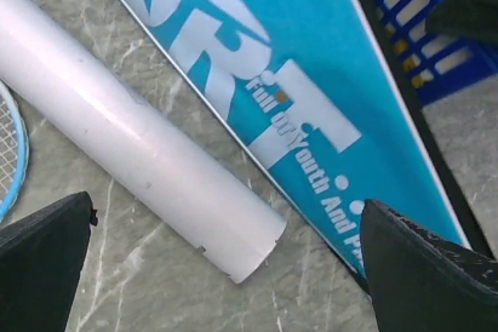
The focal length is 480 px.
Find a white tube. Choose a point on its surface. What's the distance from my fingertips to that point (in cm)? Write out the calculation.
Where the fingertips would meet: pixel (224, 206), depth: about 14.9 cm
White tube: pixel (200, 200), depth: about 36.0 cm
Ahead = object depth - fingertip depth = 36.0 - 14.9 = 21.1 cm
Right of the fingertips: about -2.6 cm
Down from the fingertips: about 2.1 cm
Straight-line distance = sqrt(ahead^2 + right^2 + down^2) = sqrt(21.1^2 + (-2.6)^2 + 2.1^2) = 21.4 cm
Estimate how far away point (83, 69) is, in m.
0.366
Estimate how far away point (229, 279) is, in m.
0.409
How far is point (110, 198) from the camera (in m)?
0.402
